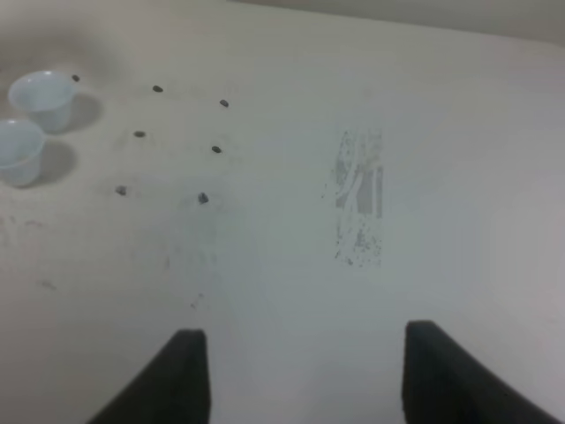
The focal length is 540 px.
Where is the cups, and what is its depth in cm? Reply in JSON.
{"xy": [19, 149], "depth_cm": 47.0}
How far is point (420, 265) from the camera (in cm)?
45.2
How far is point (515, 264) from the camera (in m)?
0.46
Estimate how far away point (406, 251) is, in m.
0.46
